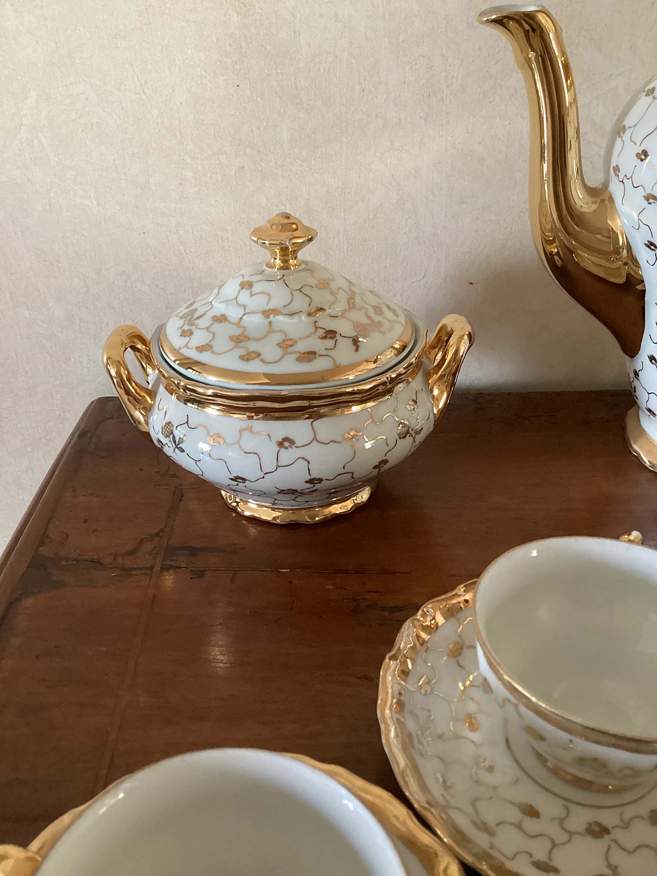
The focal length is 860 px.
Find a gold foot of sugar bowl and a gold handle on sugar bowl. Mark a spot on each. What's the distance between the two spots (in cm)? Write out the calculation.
Gold foot of sugar bowl: at (298, 512), depth ≈ 39.0 cm
Gold handle on sugar bowl: at (124, 376), depth ≈ 37.7 cm
Offset in the image plane ≈ 9.8 cm
Depth offset = 39.0 − 37.7 = 1.3 cm
Distance = √(offset in the image plane² + depth offset²) = √(9.8² + 1.3²) = 9.9 cm
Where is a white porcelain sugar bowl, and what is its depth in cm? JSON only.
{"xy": [290, 384], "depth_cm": 33.5}
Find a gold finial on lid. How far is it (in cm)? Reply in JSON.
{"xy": [283, 240], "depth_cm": 36.2}
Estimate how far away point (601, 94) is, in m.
0.416
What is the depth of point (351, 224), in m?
0.451
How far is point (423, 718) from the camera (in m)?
0.288
